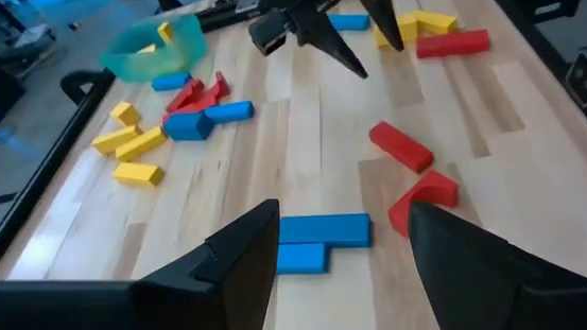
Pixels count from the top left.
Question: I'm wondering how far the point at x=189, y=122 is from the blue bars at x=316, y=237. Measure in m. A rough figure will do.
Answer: about 0.27 m

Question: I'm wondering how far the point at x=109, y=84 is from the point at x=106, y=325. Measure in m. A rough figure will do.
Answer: about 0.80 m

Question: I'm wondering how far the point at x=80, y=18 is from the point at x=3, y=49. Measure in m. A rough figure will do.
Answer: about 0.83 m

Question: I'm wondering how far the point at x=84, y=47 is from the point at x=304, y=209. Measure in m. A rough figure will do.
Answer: about 3.93 m

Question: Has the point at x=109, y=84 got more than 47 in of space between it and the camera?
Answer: nope

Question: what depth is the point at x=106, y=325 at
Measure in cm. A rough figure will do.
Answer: about 4 cm

